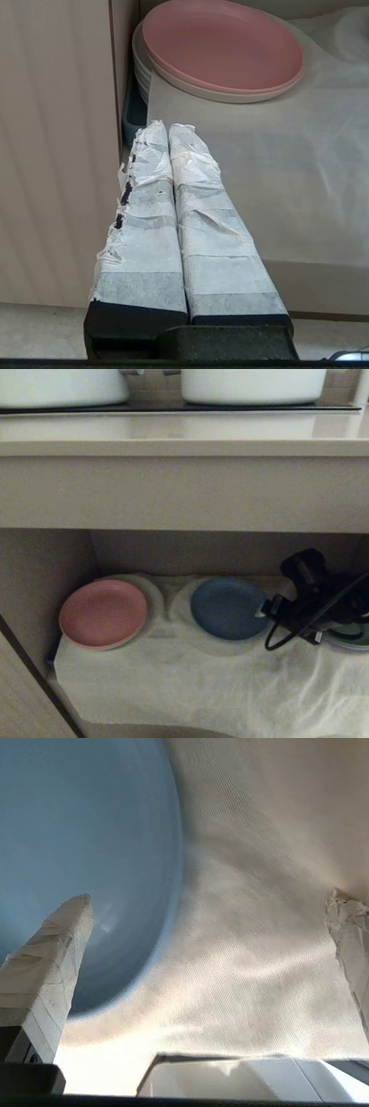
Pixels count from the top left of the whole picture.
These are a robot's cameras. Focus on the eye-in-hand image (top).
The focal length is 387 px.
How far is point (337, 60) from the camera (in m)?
0.490
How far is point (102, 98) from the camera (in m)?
0.371
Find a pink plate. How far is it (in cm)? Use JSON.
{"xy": [220, 43], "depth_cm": 51.5}
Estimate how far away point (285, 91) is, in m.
0.452
